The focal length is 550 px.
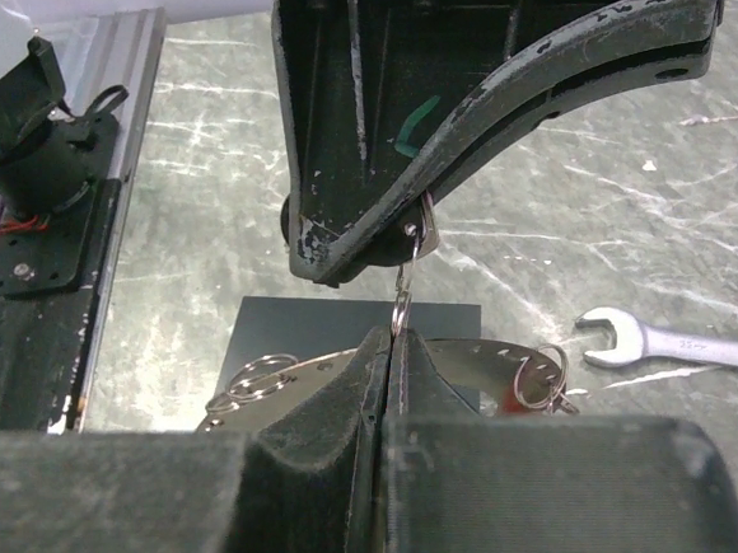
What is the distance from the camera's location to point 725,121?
457 mm

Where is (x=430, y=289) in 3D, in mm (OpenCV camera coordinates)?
(45, 9, 394)

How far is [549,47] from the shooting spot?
0.106 meters

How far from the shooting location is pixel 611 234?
0.402m

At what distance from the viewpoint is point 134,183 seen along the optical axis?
0.494 metres

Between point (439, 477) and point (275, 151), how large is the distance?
488 mm

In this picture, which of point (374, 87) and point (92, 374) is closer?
point (374, 87)

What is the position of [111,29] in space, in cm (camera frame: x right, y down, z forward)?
(-28.8, -27.7, 64.2)

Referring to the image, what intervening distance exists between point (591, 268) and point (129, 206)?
0.374 metres

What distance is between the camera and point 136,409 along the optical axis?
0.368 meters

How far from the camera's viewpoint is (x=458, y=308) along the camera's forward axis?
352 millimetres

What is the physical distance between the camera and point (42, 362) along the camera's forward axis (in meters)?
0.396

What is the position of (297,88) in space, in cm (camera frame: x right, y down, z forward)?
(-1.9, -4.9, 14.6)

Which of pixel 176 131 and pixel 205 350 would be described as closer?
pixel 205 350

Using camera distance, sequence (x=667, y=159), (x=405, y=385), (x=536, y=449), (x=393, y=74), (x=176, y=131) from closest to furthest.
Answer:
(x=536, y=449)
(x=405, y=385)
(x=393, y=74)
(x=667, y=159)
(x=176, y=131)

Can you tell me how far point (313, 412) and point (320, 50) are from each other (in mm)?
99

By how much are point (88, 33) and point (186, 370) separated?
0.465m

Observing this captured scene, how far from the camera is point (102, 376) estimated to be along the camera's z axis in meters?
0.386

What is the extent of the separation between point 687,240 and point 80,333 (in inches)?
17.50

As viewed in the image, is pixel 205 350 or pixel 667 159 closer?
pixel 205 350

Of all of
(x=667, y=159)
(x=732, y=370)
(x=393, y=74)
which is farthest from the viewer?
(x=667, y=159)

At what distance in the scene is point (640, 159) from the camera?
1.450 ft
